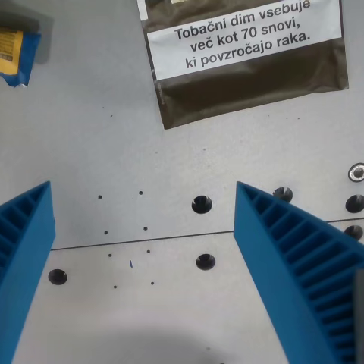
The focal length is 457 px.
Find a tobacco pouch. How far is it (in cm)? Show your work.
Pixel: (246, 61)
Edge pixels: (150, 65), (342, 29)
Size in the image = √((342 − 150)² + (65 − 29)²) = 195 px
Physical size ≈ 14.3 cm
Depth = focal length × physical size / size in the image = 457 × 14.3 / 195 = 33.5 cm
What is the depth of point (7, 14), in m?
0.33
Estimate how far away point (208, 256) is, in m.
0.42
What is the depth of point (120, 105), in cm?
36.2
